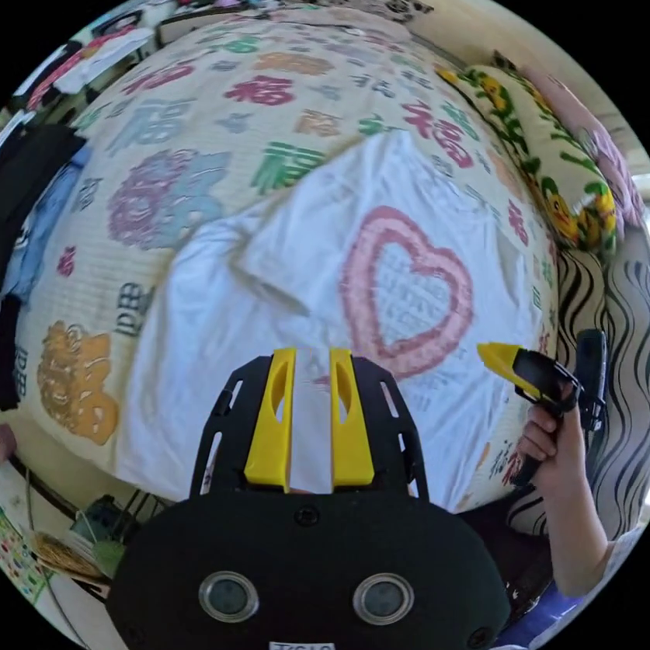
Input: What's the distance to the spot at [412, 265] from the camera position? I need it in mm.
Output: approx. 328 mm
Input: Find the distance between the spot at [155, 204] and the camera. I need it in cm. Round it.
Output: approx. 23 cm
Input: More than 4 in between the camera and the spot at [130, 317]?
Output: yes
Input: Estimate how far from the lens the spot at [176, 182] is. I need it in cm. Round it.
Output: approx. 24 cm
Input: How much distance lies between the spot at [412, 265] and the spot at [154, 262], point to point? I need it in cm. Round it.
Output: approx. 38 cm
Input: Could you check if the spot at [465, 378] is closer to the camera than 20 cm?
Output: no
